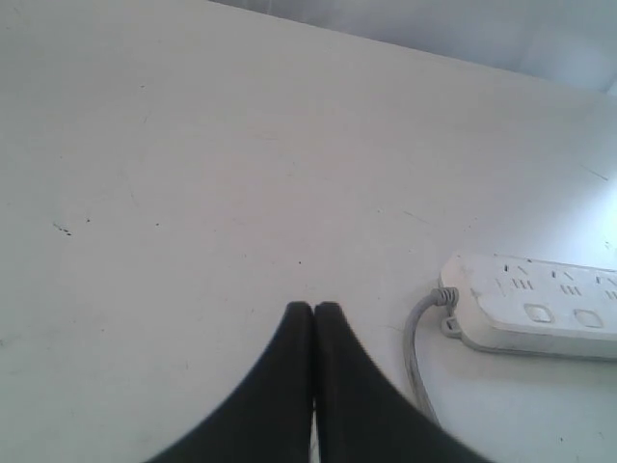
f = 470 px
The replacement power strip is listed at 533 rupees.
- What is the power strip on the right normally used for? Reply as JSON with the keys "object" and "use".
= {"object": "power strip", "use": "plugging several electrical devices into one outlet"}
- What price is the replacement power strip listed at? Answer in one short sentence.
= It is listed at 533 rupees.
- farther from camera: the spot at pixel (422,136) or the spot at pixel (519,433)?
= spot at pixel (422,136)
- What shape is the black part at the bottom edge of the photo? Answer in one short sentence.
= It looks like a triangle with its point facing up.
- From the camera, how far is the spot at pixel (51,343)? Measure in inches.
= 9.4
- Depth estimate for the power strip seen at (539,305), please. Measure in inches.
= 12.7
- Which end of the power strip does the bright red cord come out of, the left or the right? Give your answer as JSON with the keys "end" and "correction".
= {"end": "left", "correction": "The cord is grey, not bright red."}
